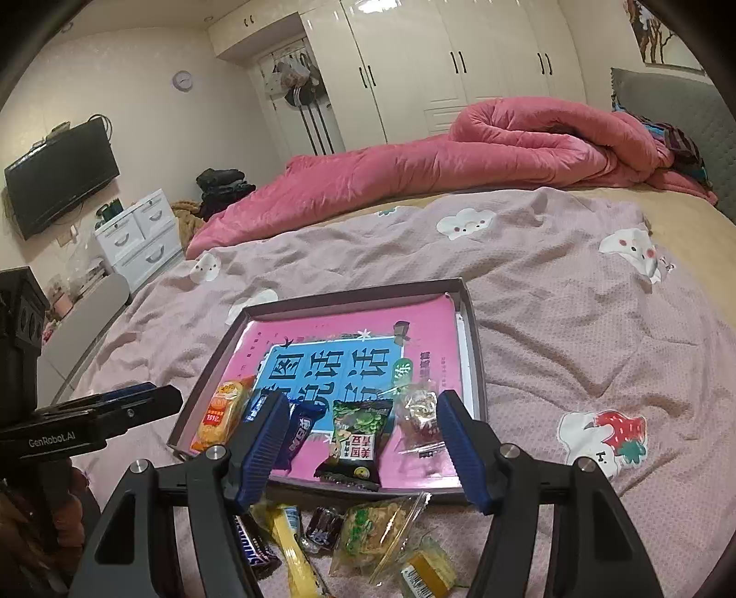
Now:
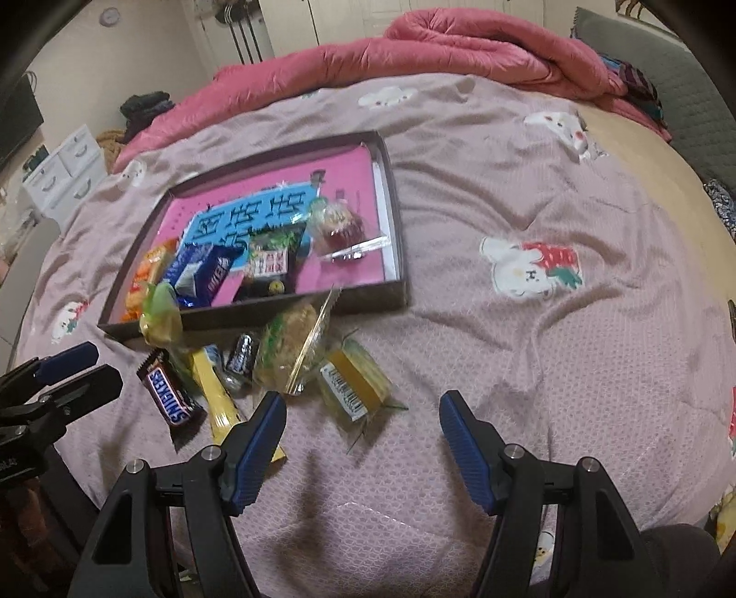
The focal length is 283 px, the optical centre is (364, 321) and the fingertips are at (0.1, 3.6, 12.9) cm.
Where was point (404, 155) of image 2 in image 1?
[488, 309]
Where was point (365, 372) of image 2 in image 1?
[438, 569]
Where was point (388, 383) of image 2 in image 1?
[456, 575]
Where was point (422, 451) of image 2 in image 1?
out of view
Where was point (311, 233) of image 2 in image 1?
[396, 411]
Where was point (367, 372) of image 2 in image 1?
[440, 568]
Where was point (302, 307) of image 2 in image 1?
[389, 509]
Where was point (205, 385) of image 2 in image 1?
[284, 544]
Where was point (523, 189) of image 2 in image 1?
[602, 349]
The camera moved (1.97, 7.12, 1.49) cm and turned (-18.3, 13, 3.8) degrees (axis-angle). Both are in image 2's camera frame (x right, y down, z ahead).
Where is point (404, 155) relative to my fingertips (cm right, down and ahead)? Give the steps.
Match in image 1: (488, 309)
Lens distortion: too large to triangulate
Depth ~ 26.7 cm
Right of the camera ~ 4.3 cm
Down from the camera ~ -18.1 cm
From the fingertips = (right, down, depth) - fingertips = (4.3, -18.1, 26.7) - (0.1, 3.6, 12.9) = (4.2, -21.7, 13.8) cm
Between the fingers? no
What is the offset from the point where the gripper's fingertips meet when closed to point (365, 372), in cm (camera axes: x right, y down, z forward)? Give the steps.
Match in image 1: (438, 569)
Lens distortion: too large to triangulate
Depth ~ 14.2 cm
Right of the camera = (x - centre x) * depth / focal length = (365 - 364) * 14.2 / 283 = 0.1 cm
Down from the camera = (y - centre y) * depth / focal length = (372 - 321) * 14.2 / 283 = 2.6 cm
From the fingertips = (right, down, depth) - fingertips = (0.1, 2.6, 14.2) - (0.1, 3.6, 12.9) = (0.0, -1.0, 1.3) cm
Between the fingers? no
